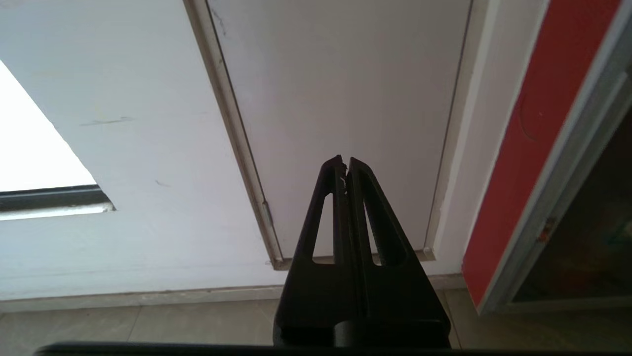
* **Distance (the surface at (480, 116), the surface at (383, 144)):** 22.9cm
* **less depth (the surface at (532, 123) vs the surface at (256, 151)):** the surface at (532, 123)
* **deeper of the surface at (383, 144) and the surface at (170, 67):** the surface at (383, 144)
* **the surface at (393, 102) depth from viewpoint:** 74.8cm
